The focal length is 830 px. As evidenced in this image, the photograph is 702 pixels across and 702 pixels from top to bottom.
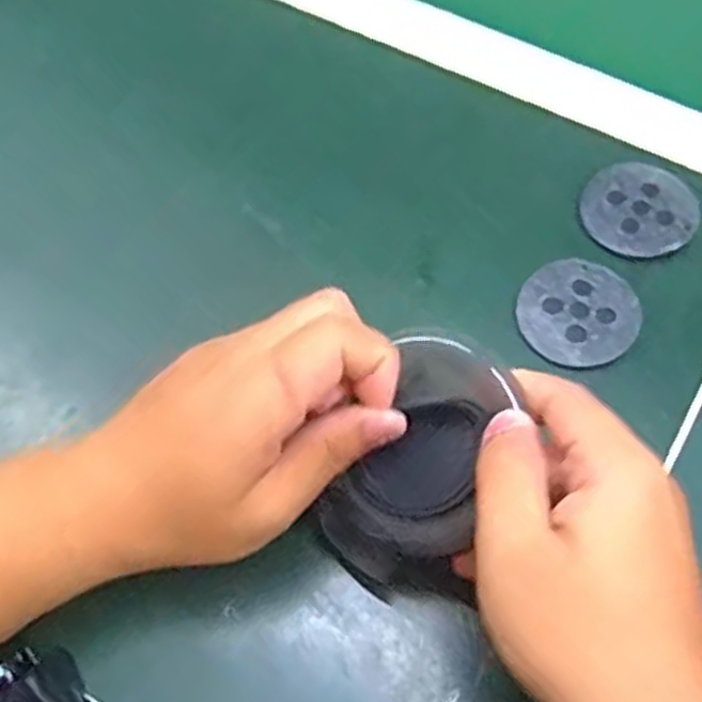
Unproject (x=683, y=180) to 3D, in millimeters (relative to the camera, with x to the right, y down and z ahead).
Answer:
(186, -95, 477)

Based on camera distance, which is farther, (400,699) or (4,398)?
(4,398)

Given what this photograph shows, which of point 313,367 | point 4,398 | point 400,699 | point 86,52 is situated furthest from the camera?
point 86,52

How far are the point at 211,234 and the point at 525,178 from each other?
0.590ft

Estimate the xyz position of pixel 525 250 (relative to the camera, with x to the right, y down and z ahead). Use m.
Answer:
(0.094, -0.053, 0.453)

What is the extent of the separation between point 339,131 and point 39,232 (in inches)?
7.20

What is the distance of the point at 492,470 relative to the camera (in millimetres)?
289

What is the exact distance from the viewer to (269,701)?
35.2 centimetres

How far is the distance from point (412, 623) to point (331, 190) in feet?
0.807

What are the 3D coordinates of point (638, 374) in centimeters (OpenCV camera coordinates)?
(14.4, 1.2, 41.7)

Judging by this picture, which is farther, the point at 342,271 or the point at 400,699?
the point at 342,271

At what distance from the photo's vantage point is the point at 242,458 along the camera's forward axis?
0.299 m

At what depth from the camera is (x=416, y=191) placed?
0.480 m

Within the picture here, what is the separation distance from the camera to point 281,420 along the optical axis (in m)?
0.297

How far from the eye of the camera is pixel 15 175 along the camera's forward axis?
0.487 meters

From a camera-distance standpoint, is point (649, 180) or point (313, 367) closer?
point (313, 367)

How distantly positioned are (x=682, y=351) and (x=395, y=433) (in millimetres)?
186

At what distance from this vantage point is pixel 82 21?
53.0cm

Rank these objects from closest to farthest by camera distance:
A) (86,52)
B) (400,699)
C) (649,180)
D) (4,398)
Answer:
(400,699)
(4,398)
(649,180)
(86,52)

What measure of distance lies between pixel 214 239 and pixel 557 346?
19.5 cm

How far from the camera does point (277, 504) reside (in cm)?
31.5

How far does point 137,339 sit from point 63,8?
0.233 metres

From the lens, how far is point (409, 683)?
1.157ft
